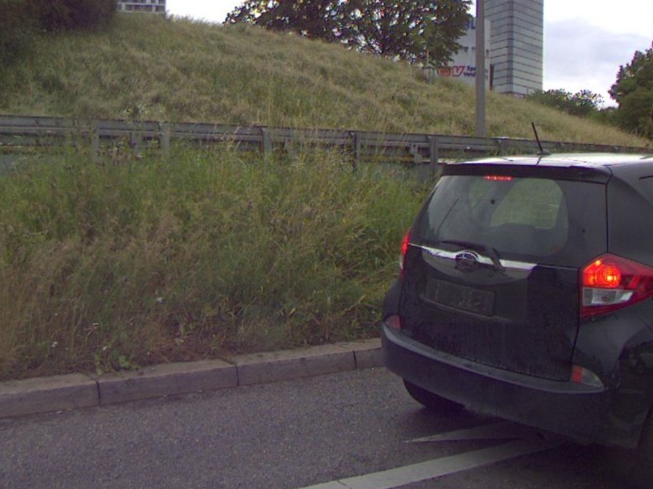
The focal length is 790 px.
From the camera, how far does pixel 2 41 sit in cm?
2751

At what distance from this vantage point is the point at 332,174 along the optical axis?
9177 millimetres

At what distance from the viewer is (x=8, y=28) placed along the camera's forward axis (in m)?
27.3

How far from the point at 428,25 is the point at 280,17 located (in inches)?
473

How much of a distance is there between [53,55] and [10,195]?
2320 centimetres

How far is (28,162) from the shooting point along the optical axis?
7264 millimetres

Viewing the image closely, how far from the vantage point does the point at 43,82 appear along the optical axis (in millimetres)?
25192

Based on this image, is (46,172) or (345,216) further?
(345,216)

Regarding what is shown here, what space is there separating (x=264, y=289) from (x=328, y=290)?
532 mm

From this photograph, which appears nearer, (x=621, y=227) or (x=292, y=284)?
(x=621, y=227)

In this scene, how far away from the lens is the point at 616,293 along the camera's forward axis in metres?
3.84

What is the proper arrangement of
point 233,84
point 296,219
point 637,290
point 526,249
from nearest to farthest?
point 637,290, point 526,249, point 296,219, point 233,84

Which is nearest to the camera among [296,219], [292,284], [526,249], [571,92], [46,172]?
[526,249]

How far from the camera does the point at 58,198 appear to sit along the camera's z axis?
21.3ft

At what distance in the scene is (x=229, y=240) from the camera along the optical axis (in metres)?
6.81

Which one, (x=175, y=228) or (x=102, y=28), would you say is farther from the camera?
(x=102, y=28)

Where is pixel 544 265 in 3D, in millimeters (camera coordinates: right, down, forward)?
(1028, 90, 4044)

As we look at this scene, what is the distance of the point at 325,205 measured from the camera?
7.36 meters

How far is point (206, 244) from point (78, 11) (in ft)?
93.7

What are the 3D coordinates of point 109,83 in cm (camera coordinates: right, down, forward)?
(-750, -534, 2632)

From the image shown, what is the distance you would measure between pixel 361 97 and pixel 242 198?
86.2 feet

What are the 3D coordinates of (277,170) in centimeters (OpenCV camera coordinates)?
(-54, -76, 845)

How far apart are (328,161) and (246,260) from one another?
2870 mm
